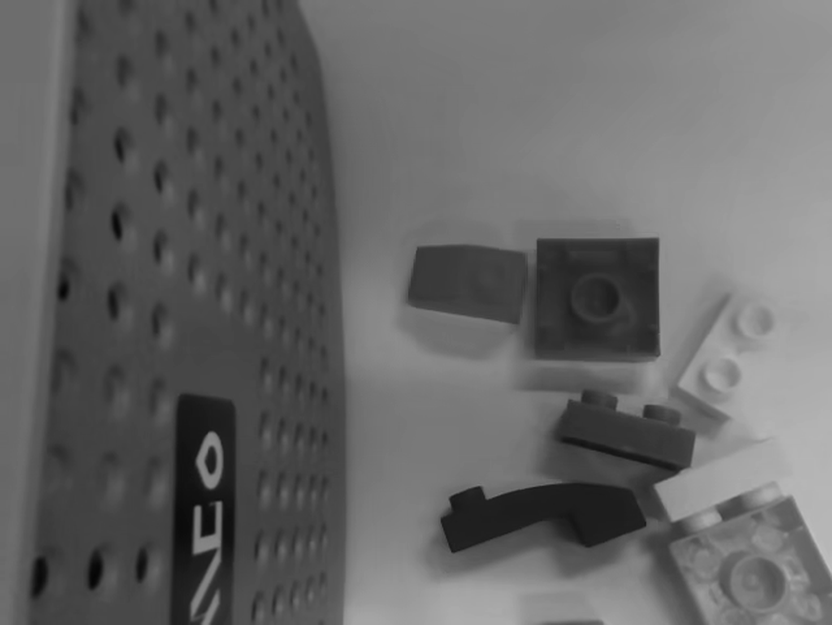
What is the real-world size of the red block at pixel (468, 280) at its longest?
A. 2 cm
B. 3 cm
B.

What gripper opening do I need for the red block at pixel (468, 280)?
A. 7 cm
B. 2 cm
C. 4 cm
B.

